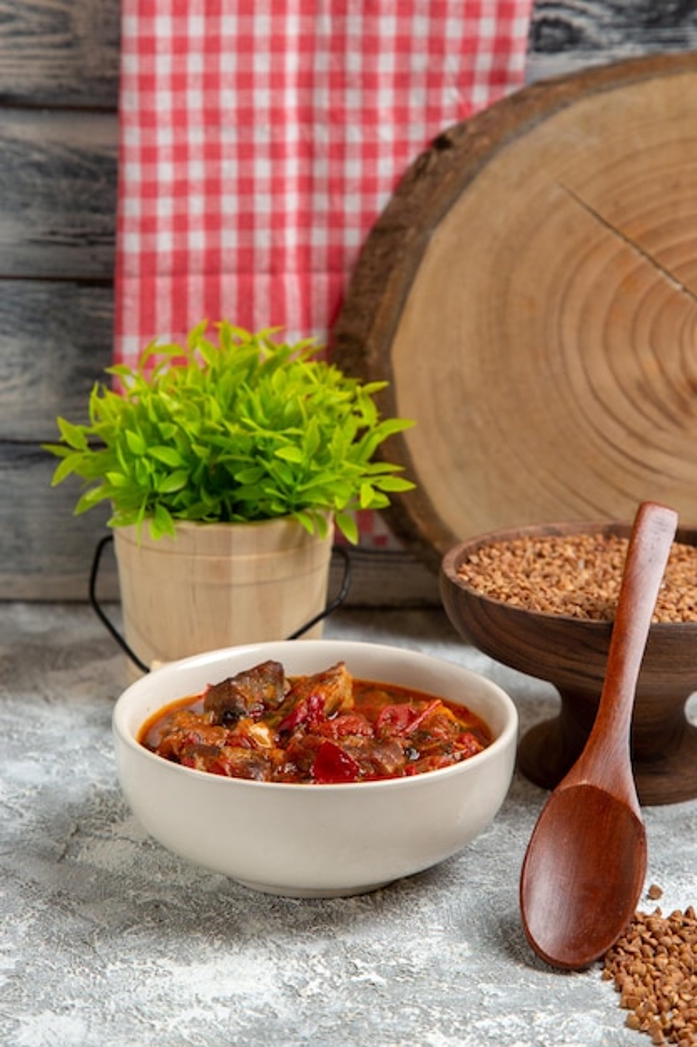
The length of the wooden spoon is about 7 inches.
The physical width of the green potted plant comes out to 7 inches.
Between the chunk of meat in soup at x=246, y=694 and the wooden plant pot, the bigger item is the wooden plant pot.
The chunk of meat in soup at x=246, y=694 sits 34 inches from the camera.
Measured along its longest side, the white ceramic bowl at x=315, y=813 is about 6 inches.
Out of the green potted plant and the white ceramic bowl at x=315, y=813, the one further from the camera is the green potted plant.
